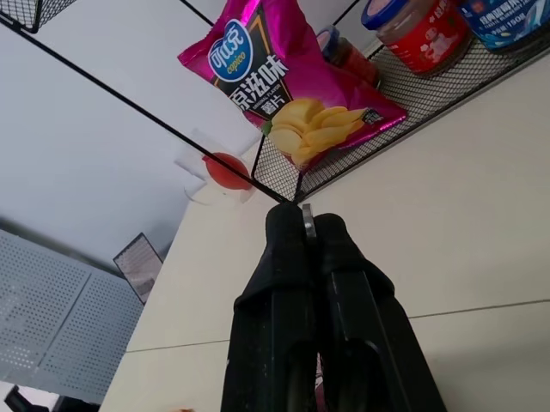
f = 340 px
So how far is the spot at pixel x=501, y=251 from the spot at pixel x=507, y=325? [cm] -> 4 cm
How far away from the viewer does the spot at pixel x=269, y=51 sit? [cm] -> 28 cm
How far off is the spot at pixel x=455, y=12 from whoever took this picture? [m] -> 0.27 m
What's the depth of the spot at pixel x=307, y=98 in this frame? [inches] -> 12 in
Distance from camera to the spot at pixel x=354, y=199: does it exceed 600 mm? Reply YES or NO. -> NO
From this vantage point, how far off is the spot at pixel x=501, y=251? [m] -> 0.18 m
